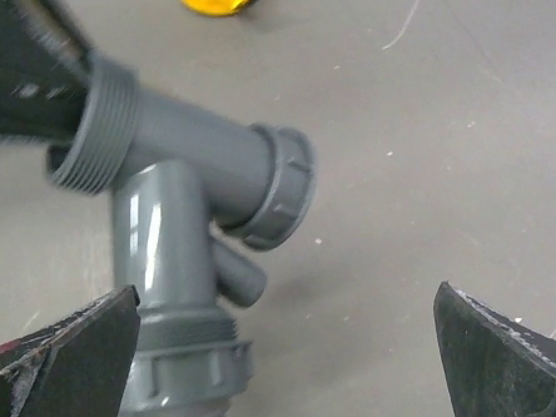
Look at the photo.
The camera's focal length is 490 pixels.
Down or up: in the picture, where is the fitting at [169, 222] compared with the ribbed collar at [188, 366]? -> up
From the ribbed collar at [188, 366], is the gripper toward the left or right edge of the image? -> right
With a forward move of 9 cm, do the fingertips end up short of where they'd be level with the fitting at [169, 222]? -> no
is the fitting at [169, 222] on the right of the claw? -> no
